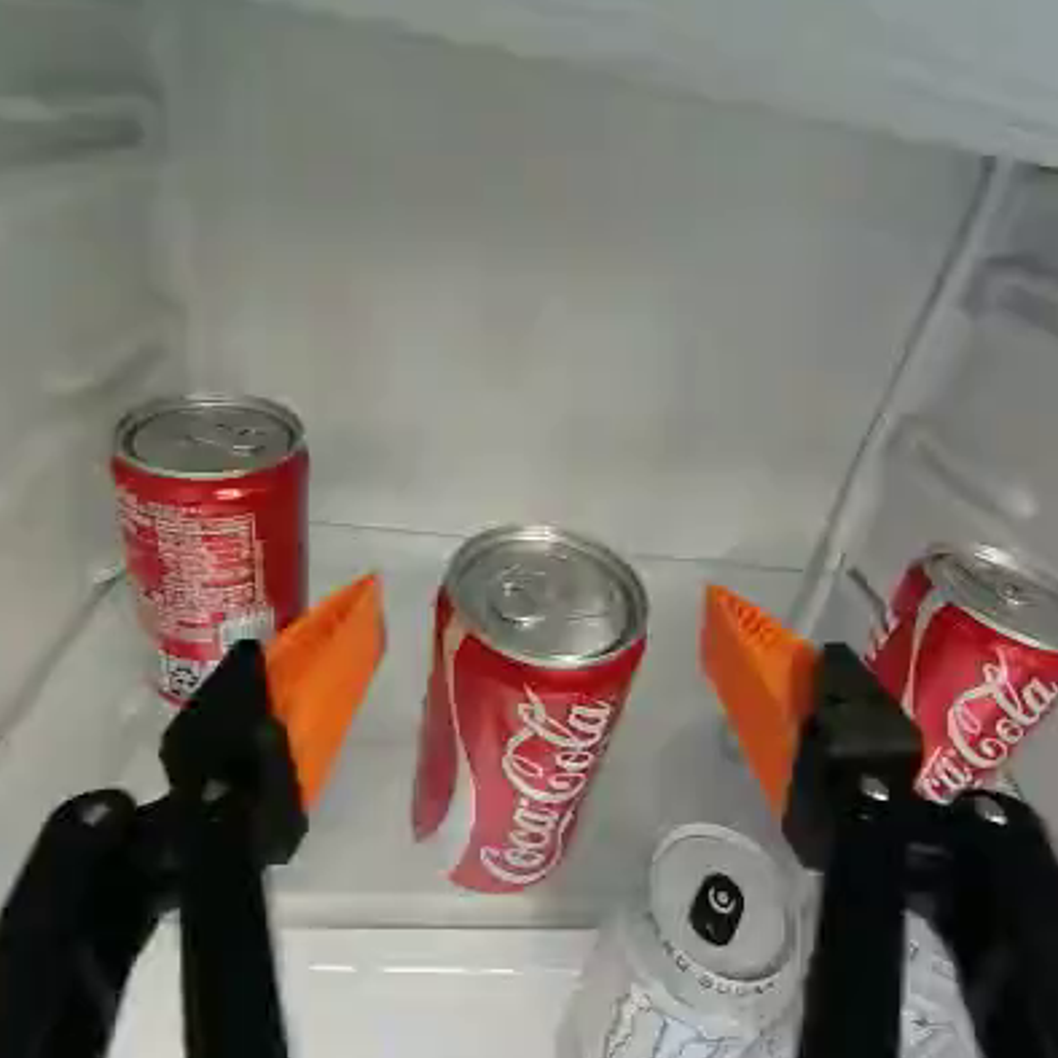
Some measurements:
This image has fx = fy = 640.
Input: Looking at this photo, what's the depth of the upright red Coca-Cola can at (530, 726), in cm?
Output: Around 15.8 cm.
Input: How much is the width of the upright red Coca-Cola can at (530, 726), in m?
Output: Around 0.053 m.
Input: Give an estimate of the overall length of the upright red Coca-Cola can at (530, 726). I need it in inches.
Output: Around 4.4 in.
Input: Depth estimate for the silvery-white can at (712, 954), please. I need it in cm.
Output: Around 21.1 cm.
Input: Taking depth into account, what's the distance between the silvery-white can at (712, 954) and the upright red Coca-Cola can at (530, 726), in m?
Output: Around 0.125 m.
